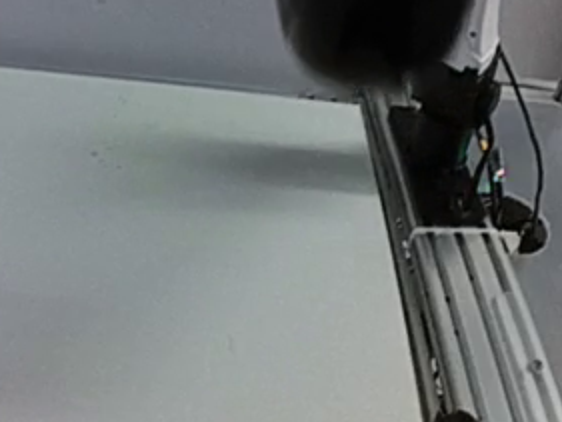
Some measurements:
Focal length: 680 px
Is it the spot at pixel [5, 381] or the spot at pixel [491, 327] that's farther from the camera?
the spot at pixel [491, 327]

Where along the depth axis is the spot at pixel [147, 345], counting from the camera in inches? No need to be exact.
~20 in

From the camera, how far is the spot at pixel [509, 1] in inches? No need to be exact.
~32 in

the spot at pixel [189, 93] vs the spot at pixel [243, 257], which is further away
the spot at pixel [189, 93]

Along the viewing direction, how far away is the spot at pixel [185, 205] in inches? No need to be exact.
~26 in

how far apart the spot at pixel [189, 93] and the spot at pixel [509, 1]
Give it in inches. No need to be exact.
~17 in

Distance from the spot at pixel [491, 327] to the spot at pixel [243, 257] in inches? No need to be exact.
~9 in

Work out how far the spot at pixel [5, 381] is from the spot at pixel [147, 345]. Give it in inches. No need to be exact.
~4 in

